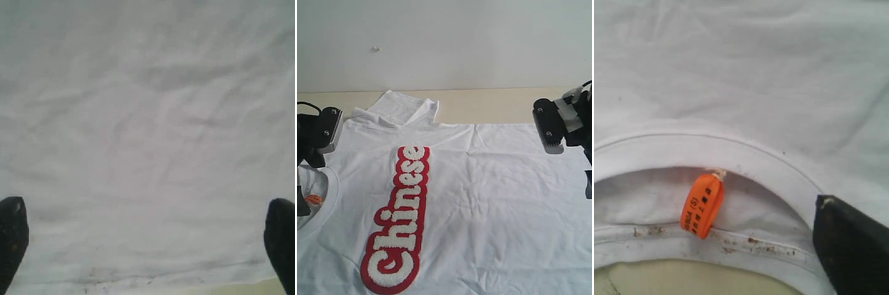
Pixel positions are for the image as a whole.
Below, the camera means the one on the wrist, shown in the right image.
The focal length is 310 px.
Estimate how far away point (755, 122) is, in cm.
16.6
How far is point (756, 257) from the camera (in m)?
0.18
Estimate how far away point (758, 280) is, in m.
0.18
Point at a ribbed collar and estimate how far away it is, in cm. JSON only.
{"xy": [685, 148], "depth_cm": 16.5}
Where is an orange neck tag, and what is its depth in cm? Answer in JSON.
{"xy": [702, 205], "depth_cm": 15.3}
